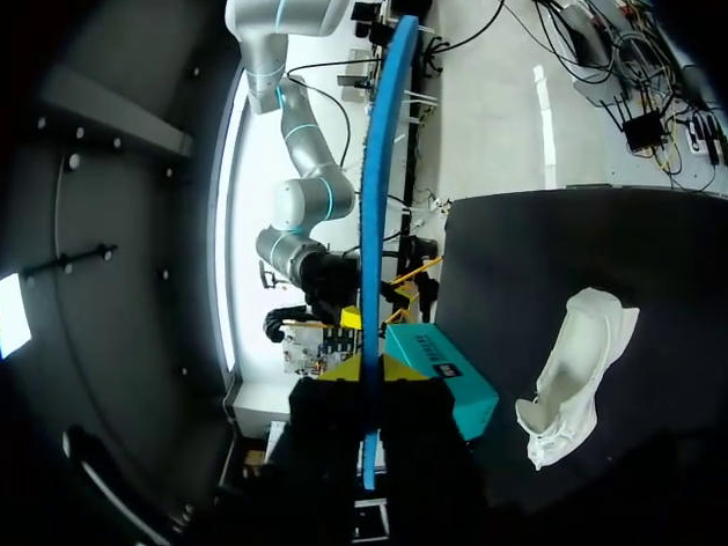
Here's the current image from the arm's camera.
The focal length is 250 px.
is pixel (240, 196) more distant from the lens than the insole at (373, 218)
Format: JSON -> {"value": true}
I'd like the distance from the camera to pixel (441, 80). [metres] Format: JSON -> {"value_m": 2.11}
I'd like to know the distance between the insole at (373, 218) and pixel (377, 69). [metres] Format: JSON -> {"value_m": 3.33}
